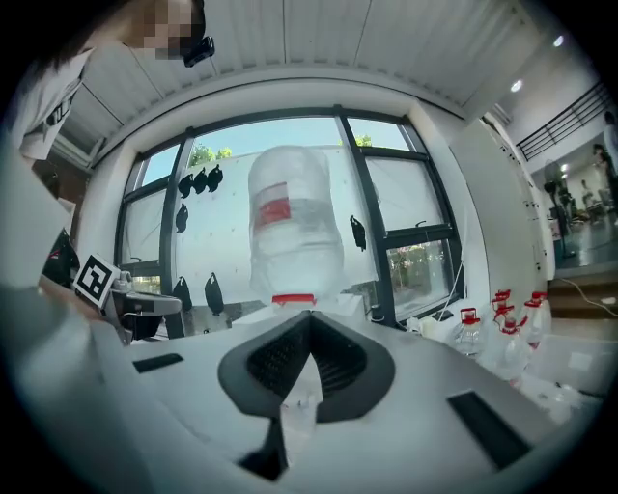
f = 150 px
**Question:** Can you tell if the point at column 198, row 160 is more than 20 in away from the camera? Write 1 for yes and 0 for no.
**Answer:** 1

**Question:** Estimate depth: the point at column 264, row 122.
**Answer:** Close to 133 cm.

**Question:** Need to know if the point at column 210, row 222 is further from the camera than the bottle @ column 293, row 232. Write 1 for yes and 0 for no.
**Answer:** 1

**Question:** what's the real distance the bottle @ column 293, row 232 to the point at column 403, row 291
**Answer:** About 119 cm apart.

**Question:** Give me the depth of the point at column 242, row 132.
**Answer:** Estimated at 129 cm.

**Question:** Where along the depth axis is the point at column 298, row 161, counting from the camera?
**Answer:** Close to 37 cm.

